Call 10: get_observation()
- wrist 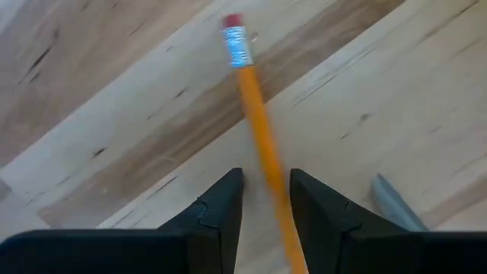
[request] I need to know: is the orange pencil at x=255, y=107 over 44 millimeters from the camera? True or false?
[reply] True
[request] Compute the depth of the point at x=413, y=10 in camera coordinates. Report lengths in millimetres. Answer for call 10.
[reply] About 91 millimeters.
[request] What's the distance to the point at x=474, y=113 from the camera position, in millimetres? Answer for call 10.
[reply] Somewhere near 101 millimeters.
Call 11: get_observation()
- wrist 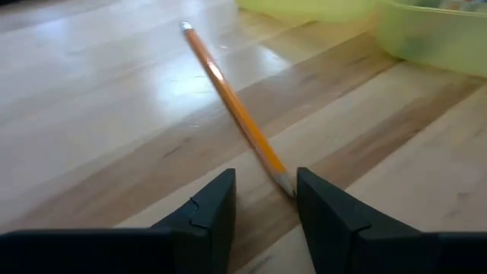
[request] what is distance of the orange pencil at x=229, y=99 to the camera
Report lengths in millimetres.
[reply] The camera is 132 millimeters from the orange pencil at x=229, y=99.
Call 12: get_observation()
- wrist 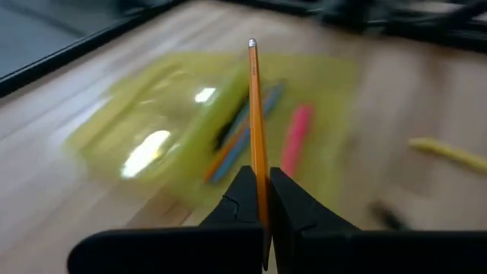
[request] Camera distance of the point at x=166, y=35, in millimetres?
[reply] Looks like 470 millimeters.
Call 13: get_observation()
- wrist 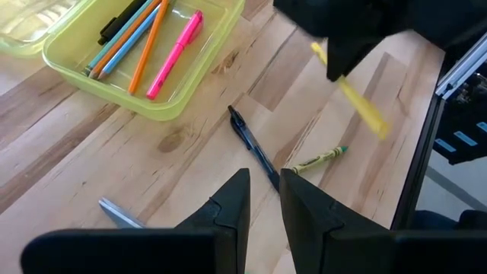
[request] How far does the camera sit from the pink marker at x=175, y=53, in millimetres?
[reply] Its depth is about 275 millimeters.
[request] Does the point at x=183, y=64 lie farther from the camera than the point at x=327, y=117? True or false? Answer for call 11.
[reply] True
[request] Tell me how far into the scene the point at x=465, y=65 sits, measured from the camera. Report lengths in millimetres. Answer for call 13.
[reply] Looks like 345 millimeters.
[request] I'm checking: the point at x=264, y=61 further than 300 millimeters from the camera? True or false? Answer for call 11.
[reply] False
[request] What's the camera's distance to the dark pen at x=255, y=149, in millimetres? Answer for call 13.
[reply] Estimated at 267 millimeters.
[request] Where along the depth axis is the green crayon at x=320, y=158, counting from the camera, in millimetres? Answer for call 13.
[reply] Depth: 279 millimeters.
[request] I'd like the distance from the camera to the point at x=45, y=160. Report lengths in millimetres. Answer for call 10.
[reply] It's 98 millimeters away.
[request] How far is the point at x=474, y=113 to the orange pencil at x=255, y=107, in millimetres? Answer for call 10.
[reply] 91 millimeters or so.
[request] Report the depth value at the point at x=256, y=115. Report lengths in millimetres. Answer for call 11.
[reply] Somewhere near 127 millimeters.
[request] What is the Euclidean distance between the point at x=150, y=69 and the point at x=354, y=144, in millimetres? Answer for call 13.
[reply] My estimate is 258 millimeters.
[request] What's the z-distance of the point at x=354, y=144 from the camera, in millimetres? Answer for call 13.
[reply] The depth is 302 millimeters.
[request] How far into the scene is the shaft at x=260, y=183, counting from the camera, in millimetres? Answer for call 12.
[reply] That's 91 millimeters.
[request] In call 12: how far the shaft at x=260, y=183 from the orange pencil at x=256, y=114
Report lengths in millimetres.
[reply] Estimated: 48 millimeters.
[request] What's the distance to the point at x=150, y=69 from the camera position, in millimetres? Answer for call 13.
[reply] Roughly 276 millimeters from the viewpoint.
